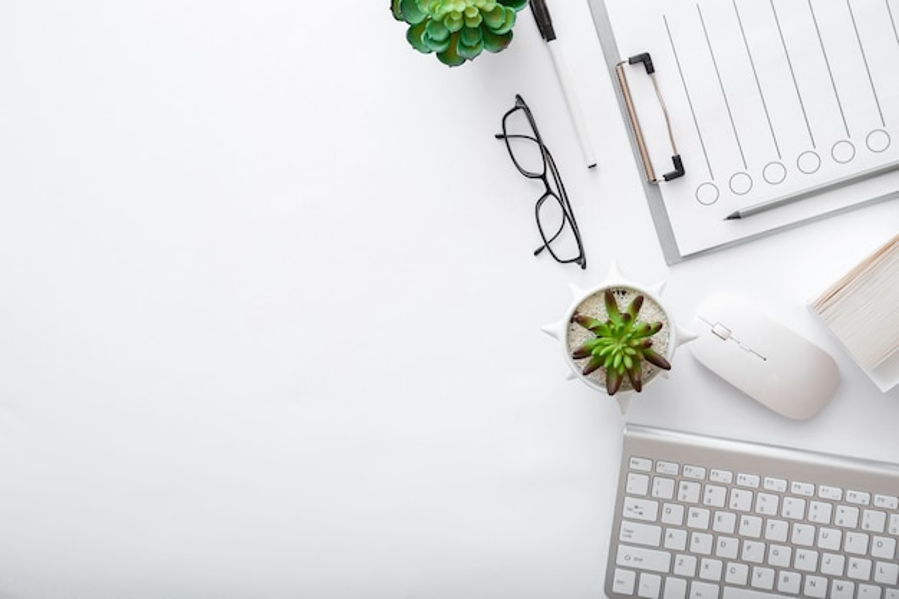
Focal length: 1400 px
How far away does the white plant pot at pixel (623, 298) sit from the point where this was shot? 93.8 centimetres
Depth of the keyboard key at pixel (644, 558) from the viewer? 99.5 centimetres
What depth would a depth sensor at the camera report for the white computer mouse at pixel (763, 358)? 96.9 centimetres
Estimate how far the white plant pot at pixel (623, 298) lies from the metal clipboard clip at pixel (636, 122) in the physical scene. 13.1 centimetres
